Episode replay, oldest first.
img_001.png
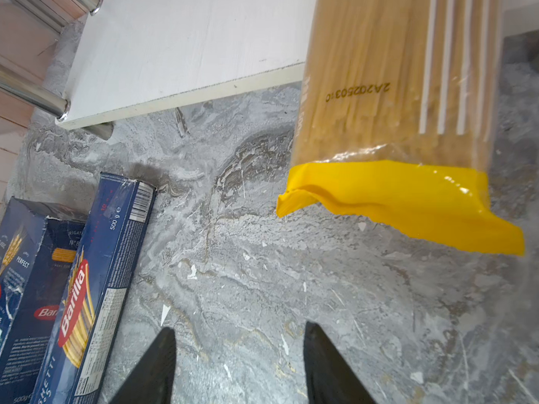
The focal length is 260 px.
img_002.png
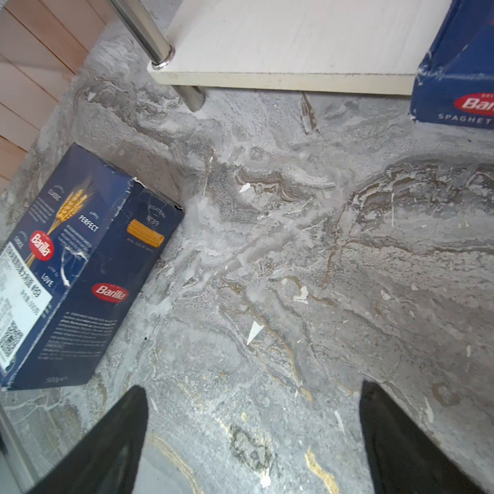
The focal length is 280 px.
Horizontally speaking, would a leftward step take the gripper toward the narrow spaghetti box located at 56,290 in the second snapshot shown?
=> yes
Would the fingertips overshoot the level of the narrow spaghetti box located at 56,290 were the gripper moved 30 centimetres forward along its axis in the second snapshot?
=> yes
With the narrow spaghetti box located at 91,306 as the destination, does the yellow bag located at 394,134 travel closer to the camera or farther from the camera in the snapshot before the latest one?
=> farther
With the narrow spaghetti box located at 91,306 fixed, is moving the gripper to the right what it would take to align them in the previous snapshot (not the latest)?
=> no
